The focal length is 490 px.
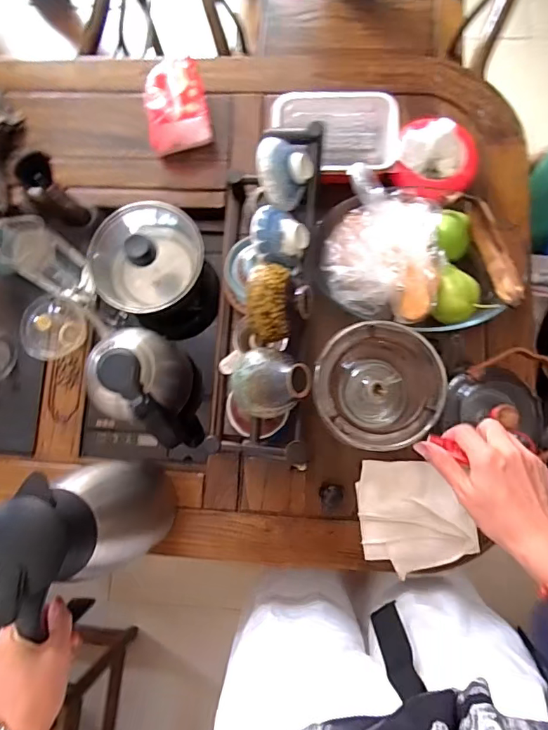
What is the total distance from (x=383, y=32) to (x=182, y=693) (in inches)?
74.96

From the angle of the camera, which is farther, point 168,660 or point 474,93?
point 168,660

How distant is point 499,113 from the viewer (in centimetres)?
78.4

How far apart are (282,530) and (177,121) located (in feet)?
2.004

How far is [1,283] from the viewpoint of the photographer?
31.31 inches

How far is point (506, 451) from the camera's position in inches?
17.26

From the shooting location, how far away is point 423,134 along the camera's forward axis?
2.286ft

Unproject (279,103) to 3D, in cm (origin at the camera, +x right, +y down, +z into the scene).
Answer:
(0.9, -38.2, 70.9)

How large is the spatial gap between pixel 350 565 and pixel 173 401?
13.29 inches

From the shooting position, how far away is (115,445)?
29.85 inches

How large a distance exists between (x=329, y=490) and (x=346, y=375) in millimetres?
159

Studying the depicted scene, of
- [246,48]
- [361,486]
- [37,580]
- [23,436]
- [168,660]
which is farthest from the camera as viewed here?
[168,660]

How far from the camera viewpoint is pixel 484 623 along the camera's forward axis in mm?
620

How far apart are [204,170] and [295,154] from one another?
11.96 inches

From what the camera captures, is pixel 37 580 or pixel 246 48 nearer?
pixel 37 580

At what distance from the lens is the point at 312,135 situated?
58.0cm

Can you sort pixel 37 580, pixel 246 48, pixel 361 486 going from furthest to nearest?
pixel 246 48 → pixel 361 486 → pixel 37 580

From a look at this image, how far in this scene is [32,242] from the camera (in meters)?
0.693

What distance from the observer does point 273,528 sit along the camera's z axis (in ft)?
2.231

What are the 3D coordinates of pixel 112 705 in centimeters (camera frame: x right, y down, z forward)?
(-41.8, 88.2, 125.7)

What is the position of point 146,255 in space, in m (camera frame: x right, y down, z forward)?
(-0.177, -0.152, 0.672)

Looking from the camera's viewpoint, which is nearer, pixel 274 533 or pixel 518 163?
pixel 274 533

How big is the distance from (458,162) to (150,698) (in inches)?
61.60
